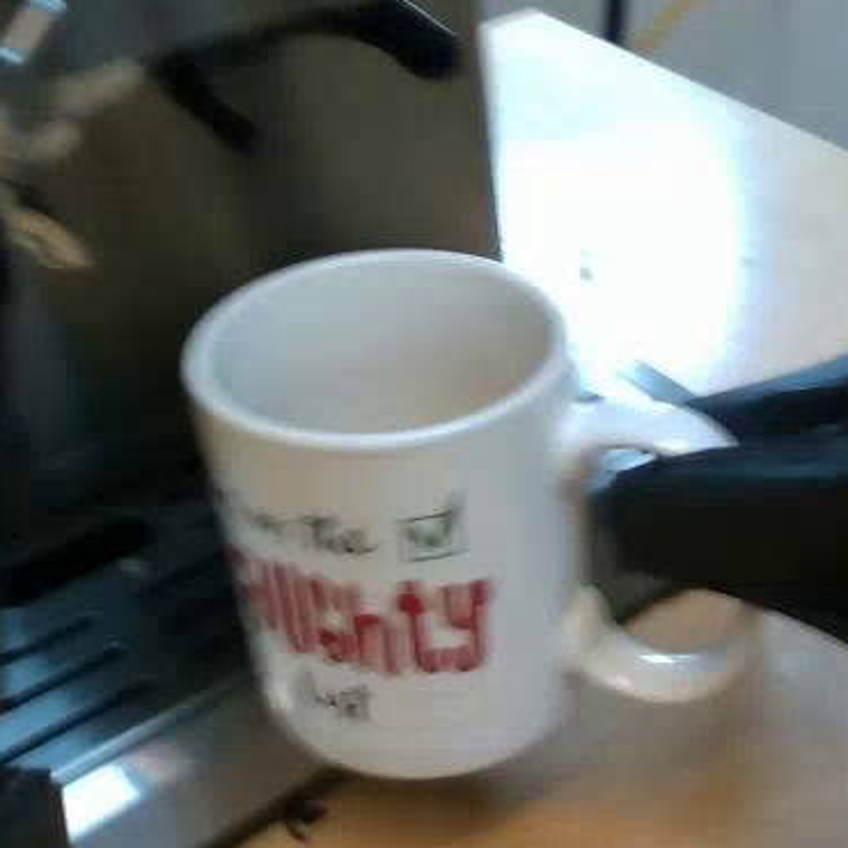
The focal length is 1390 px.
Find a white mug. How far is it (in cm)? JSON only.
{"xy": [399, 443], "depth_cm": 25.4}
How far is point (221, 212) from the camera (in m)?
0.428
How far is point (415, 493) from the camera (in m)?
0.261
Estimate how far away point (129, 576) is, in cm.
40.3
